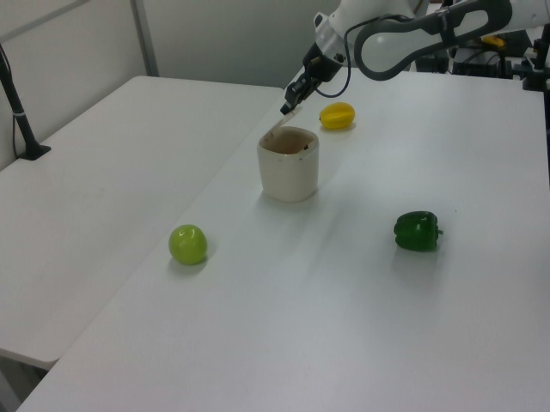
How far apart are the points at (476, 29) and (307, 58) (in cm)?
34.4
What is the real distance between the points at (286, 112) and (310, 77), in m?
0.11
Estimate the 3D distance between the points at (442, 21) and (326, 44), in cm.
24.2
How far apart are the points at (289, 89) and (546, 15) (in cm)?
48.0
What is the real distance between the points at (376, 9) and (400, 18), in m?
0.04
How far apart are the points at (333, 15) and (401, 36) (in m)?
0.18
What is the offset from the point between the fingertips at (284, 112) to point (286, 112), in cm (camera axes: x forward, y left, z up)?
-1.9, -0.3, -0.3
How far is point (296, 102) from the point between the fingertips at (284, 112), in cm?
5.1
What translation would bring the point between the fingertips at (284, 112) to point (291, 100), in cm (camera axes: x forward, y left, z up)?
-5.7, -1.4, 1.4
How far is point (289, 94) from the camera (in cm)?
110.5
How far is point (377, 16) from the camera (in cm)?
97.1
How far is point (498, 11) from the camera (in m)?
0.83
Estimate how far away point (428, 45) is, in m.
0.88
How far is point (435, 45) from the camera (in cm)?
87.3
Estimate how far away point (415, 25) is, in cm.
87.1
